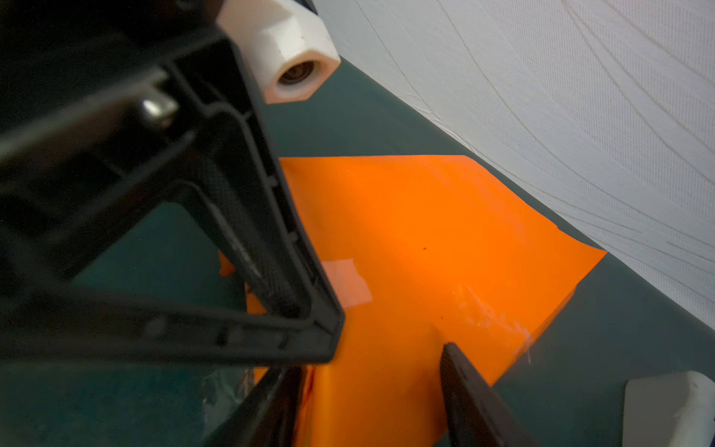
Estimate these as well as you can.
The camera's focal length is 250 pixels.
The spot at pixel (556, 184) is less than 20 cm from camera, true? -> Nope.
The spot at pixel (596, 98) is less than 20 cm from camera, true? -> Nope.
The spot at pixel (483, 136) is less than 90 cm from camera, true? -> Yep.
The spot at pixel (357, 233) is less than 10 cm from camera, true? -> Nope.
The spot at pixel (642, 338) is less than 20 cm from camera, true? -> Nope.
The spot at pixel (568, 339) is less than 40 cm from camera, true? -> Yep.
